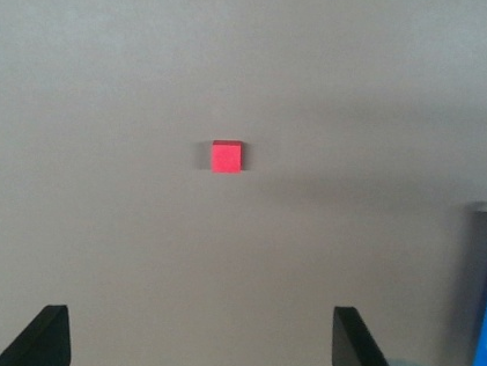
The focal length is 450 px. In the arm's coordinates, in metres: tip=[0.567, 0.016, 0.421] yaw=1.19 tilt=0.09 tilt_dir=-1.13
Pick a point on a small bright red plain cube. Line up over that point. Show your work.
Small bright red plain cube: pixel (224, 152)
Spot straight below the gripper: (242, 164)
Error right in the picture ~ -0.020 m
Error up in the picture ~ 0.020 m
Picture right, in the arm's axes = (cos(yaw), sin(yaw)) = (cos(1.19), sin(1.19)) = (0.372, 0.928)
Picture up, in the arm's axes = (-sin(yaw), cos(yaw)) = (-0.928, 0.372)
Move = error right * picture right + error up * picture up = -0.020 * (0.372, 0.928) + 0.020 * (-0.928, 0.372) = (-0.026, -0.011) m
Target = tip + move = (0.567, 0.016) + (-0.026, -0.011) = (0.541, 0.005) m
Distance to move = sqrt((-0.026)**2 + (-0.011)**2) = 0.028 m
Lined up to begin with (within 0.02 m)? 0.028 >= 0.02, so no
